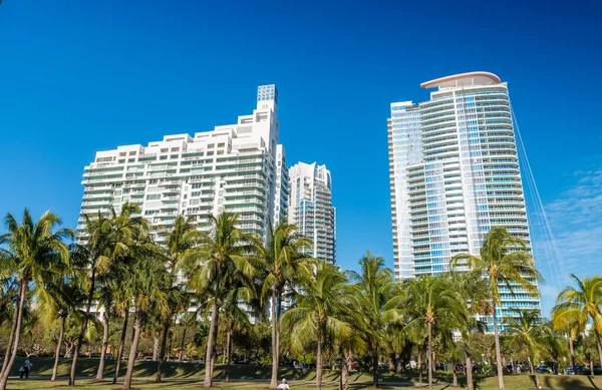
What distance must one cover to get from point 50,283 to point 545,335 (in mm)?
46073

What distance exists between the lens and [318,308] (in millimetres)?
25922

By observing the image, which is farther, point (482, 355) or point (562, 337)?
point (482, 355)

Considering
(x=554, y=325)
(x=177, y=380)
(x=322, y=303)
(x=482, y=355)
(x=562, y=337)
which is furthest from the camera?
(x=482, y=355)

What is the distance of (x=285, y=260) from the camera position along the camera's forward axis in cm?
3484

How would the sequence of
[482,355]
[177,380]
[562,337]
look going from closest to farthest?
[177,380], [562,337], [482,355]

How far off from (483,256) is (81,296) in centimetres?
3413

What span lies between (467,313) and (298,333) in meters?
16.7

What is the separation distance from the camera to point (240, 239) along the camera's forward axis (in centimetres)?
3400

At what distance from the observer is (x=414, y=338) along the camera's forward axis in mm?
34812

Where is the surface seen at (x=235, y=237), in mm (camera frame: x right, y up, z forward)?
(-5184, -3324, 33562)

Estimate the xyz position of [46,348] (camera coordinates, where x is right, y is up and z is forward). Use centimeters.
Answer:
(-4109, -2480, 6875)

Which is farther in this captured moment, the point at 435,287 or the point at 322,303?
the point at 435,287

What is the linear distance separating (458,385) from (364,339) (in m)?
19.7

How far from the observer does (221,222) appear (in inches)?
1316

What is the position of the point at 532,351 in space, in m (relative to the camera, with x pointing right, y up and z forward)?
(22.54, -15.25, 41.47)

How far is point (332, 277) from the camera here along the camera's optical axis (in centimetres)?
2744

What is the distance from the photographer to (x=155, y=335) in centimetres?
6506

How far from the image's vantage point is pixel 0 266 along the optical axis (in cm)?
2483

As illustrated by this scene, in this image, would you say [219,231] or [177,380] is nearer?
[219,231]

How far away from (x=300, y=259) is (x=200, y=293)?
28.9 ft

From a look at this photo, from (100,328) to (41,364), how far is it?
7.70 meters

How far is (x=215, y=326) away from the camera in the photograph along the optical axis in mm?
34500
